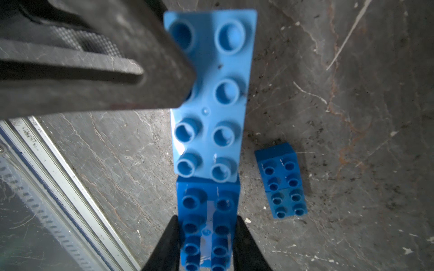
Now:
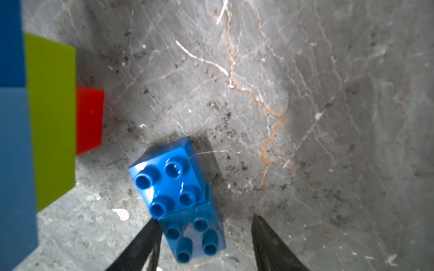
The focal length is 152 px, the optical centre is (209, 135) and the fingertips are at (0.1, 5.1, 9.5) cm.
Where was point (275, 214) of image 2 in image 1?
[341, 197]
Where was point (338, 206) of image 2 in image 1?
[395, 196]
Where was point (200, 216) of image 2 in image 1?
[297, 193]
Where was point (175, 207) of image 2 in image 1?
[284, 186]
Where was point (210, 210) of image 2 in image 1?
[302, 190]
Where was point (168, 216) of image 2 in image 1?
[278, 190]
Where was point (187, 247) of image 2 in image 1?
[283, 209]
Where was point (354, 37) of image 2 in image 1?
out of view
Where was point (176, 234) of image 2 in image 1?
[279, 201]
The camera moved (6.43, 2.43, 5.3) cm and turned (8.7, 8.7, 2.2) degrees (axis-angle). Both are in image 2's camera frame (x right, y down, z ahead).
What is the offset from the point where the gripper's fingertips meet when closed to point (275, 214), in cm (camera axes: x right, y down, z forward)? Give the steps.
In image 1: (341, 197)
Lens distortion: small
Without the rotation = (341, 197) rotated by (-8.7, -8.7, -2.2) degrees = (315, 212)
Parallax in x = 315 - 275 = 40 px
Pixels from centre = 315 - 209 = 106 px
Depth = (focal length * move right - pixels from centre * move ahead) / parallax = (152 * 6.43 - 106 * 5.3) / 40 = (977.36 - 561.8) / 40 = 415.56 / 40 = 10.4 cm
Right of the camera ~ 4.5 cm
Down from the camera ~ 5.0 cm
Offset = (right, down, depth) - fingertips = (4.5, 5.0, 10.4) - (0.1, 5.1, 9.5) = (4.4, -0.1, 0.9) cm
Between the fingers? maybe
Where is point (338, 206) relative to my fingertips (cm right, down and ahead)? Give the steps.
In image 1: (395, 196)
Lens distortion: small, but non-square pixels can throw off triangulation
Depth ~ 10.6 cm
Right of the camera ~ 9.0 cm
Down from the camera ~ 4.6 cm
Offset = (right, down, depth) - fingertips = (9.0, 4.6, 10.6) - (0.1, 5.1, 9.5) = (8.9, -0.5, 1.1) cm
Between the fingers? no
